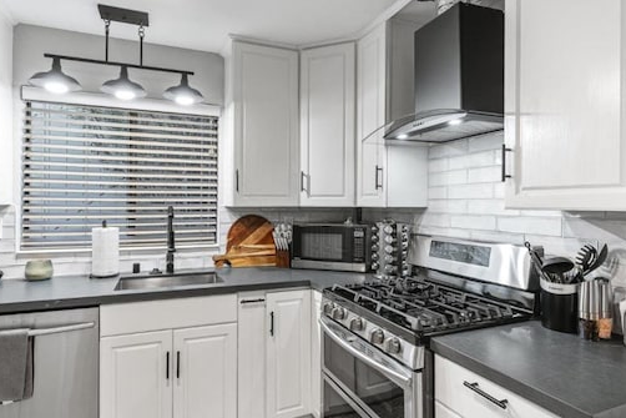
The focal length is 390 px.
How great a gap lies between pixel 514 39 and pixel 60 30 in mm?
2609

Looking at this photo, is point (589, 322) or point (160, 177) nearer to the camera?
point (589, 322)

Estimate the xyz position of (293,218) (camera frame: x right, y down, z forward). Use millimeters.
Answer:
(-153, 76, 3025)

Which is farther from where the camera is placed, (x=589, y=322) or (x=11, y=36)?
(x=11, y=36)

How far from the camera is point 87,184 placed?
8.34 feet

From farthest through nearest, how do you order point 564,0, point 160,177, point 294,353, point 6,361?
1. point 160,177
2. point 294,353
3. point 6,361
4. point 564,0

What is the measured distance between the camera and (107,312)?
1944mm

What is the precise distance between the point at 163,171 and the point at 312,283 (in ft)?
4.43

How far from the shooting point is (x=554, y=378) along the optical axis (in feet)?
3.52

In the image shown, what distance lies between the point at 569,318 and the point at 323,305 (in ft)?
3.47

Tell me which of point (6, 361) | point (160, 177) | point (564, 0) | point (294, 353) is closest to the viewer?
point (564, 0)

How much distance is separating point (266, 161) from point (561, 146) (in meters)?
1.79

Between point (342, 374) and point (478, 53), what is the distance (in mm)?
1582

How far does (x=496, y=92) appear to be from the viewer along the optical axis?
1736 mm

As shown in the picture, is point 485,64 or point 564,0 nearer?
point 564,0

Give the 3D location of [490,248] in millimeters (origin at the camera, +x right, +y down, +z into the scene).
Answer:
(836, 187, 1871)

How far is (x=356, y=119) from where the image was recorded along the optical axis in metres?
2.61

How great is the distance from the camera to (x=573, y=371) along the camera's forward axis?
1129 millimetres

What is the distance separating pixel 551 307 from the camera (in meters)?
1.47

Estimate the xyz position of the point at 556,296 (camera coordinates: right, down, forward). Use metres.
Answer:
(0.89, 0.32, 1.46)

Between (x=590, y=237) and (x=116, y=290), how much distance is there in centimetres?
226

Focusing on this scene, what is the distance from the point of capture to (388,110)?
2.36m

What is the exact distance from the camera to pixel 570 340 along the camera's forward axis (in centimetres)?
138
